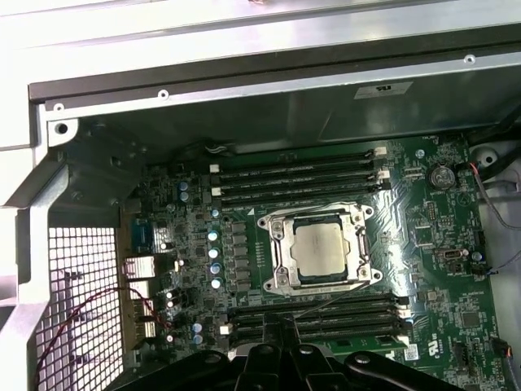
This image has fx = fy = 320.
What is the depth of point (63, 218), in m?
0.193
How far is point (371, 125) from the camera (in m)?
0.249
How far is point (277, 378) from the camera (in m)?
0.089
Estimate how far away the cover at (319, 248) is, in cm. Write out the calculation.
Real size ≈ 8.3 cm
Edges: (271, 255), (366, 243)
Size in pixels = √((366 − 271)² + (255 − 243)²) = 96 px
Depth = focal length × real size / size in pixels = 320 × 8.3 / 96 = 27.7 cm
